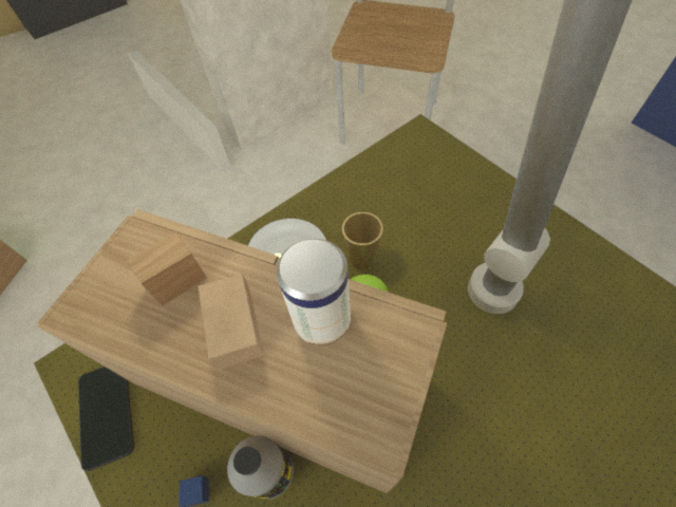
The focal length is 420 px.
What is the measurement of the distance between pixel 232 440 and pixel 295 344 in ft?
0.91

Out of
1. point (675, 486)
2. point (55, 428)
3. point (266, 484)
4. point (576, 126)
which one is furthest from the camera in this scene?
point (55, 428)

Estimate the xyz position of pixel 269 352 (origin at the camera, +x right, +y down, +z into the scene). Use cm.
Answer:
(-7.5, 11.0, 47.1)

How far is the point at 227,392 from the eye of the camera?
0.45 meters

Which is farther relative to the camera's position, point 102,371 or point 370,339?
point 102,371

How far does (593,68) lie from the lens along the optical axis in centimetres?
37.5

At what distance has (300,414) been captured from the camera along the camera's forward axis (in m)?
0.43

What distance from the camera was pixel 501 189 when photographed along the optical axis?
88.5 centimetres

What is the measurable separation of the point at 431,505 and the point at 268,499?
0.23 metres

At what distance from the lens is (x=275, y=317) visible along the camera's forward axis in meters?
0.49

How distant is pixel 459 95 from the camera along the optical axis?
214.1 cm

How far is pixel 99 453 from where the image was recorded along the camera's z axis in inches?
25.30

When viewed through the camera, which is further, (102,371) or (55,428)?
(55,428)

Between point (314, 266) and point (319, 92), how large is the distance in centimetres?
188.6

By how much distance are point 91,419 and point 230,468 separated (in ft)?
0.95

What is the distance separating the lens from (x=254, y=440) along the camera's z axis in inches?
21.15

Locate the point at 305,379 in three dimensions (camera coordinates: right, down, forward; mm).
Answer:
(-34, 136, 452)
